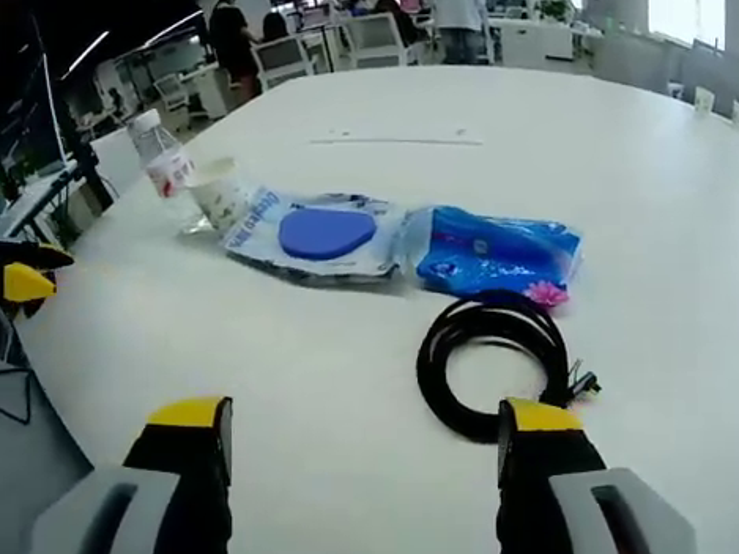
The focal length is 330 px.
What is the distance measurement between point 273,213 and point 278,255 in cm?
7.6

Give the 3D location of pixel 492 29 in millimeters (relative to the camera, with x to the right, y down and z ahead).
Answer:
(1083, -2107, 2119)

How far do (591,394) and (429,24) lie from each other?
3267mm

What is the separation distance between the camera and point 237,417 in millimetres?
219

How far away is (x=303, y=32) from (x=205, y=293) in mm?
3603

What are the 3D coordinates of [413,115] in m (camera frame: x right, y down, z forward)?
(0.084, -0.299, 0.562)

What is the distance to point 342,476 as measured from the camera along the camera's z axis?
18.2 cm

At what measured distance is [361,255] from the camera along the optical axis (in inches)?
12.13

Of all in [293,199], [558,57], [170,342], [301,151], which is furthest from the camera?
[558,57]

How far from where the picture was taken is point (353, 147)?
0.500 m

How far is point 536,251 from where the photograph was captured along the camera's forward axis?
257mm

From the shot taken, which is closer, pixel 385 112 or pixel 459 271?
pixel 459 271

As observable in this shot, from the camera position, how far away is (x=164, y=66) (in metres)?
4.037

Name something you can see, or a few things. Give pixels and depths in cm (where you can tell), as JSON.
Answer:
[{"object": "black cable coil", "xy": [495, 364]}, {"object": "blue pouch", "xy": [498, 252], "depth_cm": 27.1}]

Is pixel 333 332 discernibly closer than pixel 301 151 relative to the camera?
Yes

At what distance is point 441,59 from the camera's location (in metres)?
2.420

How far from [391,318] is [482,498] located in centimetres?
15.4

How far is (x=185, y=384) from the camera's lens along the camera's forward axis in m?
0.244
